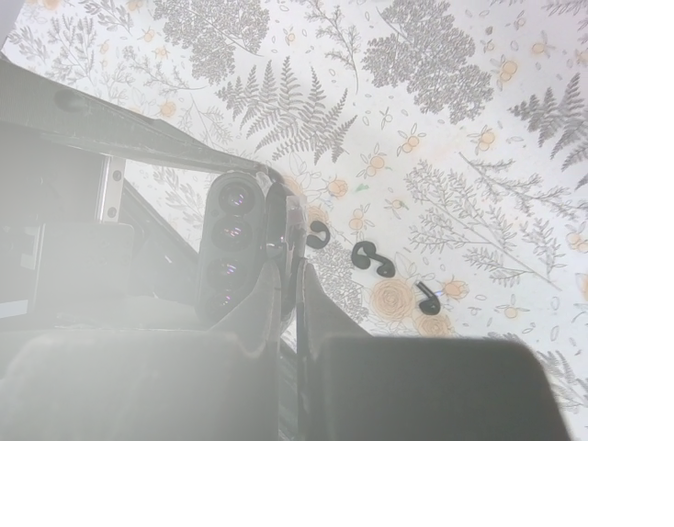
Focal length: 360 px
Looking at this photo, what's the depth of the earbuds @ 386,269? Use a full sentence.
The earbuds @ 386,269 appears at a camera distance of 12.8 inches.
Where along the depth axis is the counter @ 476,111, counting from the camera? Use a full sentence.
In camera coordinates, the counter @ 476,111 has a depth of 12.2 inches.
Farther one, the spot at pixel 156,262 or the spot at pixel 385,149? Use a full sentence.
Out of the spot at pixel 156,262 and the spot at pixel 385,149, the one further from the camera is the spot at pixel 156,262.
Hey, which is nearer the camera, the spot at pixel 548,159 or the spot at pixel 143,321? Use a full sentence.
The spot at pixel 548,159 and the spot at pixel 143,321 differ in depth, and the closer of them is the spot at pixel 143,321.
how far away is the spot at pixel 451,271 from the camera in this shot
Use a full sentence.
The z-distance from the camera to the spot at pixel 451,271 is 12.5 inches.
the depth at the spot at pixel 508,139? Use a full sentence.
Looking through the camera, the spot at pixel 508,139 is about 11.9 inches away.
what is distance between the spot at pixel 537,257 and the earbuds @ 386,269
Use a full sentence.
As the crow flies, the spot at pixel 537,257 to the earbuds @ 386,269 is 4.8 inches.
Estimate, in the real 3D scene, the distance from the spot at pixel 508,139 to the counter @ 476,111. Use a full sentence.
As the crow flies, the spot at pixel 508,139 to the counter @ 476,111 is 1.4 inches.
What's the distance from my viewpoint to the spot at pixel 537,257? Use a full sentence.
The spot at pixel 537,257 appears at a camera distance of 11.6 inches.
